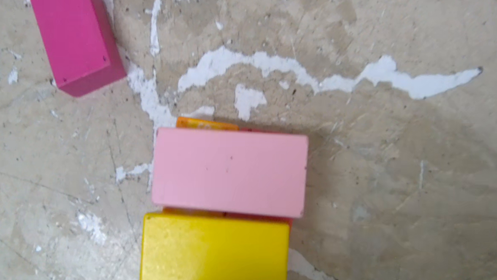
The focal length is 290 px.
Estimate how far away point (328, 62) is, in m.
0.14
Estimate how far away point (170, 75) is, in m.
0.14
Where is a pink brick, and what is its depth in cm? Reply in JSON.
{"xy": [218, 170], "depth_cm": 11.1}
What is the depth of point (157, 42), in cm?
14.6
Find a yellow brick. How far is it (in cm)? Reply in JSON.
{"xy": [207, 255], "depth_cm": 11.1}
